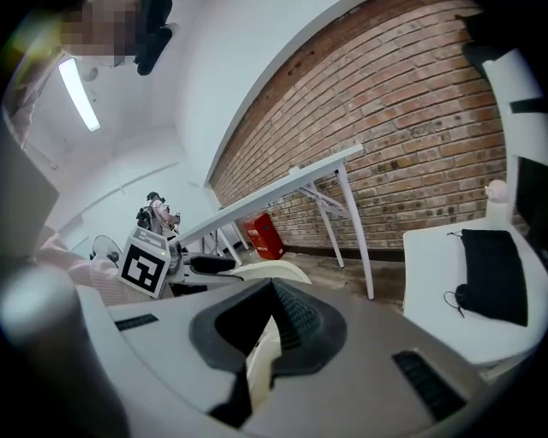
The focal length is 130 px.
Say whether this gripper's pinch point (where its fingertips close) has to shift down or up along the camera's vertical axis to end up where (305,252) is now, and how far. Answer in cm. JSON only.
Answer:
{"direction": "down", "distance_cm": 32.7}

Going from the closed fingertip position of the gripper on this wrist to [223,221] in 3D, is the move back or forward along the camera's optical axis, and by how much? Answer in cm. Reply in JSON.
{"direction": "forward", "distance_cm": 29.0}

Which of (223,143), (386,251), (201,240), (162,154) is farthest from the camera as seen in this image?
(162,154)

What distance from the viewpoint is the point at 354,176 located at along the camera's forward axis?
0.648 metres

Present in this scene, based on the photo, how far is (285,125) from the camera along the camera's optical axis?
77.9 centimetres

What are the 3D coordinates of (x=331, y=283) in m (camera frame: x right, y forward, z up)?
(0.393, 0.783, -0.468)

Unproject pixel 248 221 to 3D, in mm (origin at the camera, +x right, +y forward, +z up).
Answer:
(-293, 1439, -72)

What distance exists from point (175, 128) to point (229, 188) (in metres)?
2.150

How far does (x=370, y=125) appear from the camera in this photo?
1.512 feet

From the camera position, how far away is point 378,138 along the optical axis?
1.536ft

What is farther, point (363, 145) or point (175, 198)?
point (175, 198)

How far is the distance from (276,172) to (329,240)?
2.361 feet

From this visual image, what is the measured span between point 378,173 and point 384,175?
0.038 m

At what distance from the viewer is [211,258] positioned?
9.57 inches

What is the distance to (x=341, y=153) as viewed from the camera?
288 millimetres

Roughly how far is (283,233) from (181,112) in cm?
260.1

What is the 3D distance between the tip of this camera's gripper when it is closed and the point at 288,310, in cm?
3.5

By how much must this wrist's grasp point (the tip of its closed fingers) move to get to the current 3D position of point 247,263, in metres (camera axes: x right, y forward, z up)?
(-0.370, 1.572, -0.608)

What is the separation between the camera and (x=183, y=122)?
64.73 inches

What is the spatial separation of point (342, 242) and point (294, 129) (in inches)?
34.62

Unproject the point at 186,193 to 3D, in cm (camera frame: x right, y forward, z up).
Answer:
(-171.1, 219.4, 42.5)

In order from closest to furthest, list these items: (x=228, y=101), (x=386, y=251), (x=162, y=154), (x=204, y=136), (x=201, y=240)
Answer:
(x=201, y=240), (x=386, y=251), (x=228, y=101), (x=204, y=136), (x=162, y=154)

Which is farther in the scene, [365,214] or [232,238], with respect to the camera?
[232,238]

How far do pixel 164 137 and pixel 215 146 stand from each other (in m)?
1.978

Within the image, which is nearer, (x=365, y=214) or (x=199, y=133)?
(x=365, y=214)

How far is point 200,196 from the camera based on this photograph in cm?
233.6

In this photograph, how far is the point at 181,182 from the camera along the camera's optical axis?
2.165 metres
